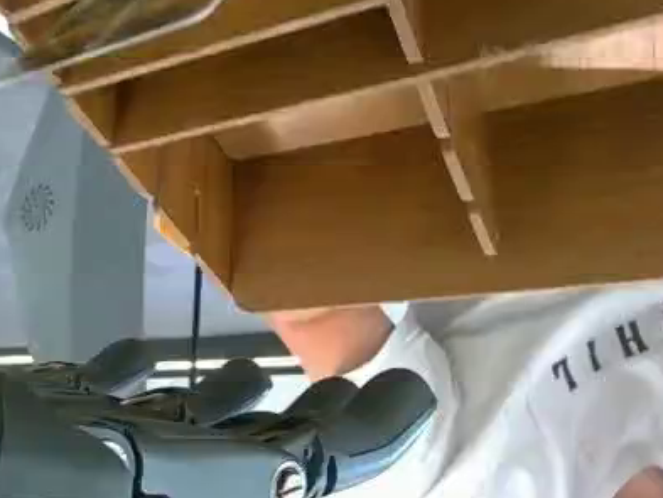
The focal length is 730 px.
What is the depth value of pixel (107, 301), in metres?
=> ~1.280 metres
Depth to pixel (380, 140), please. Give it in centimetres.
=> ~27.0 centimetres
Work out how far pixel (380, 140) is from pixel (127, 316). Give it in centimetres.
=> ~114.0 centimetres
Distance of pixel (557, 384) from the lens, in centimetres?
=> ~76.3 centimetres
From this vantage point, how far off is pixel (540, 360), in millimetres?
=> ~755 millimetres
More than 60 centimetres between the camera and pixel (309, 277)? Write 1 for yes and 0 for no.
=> 0
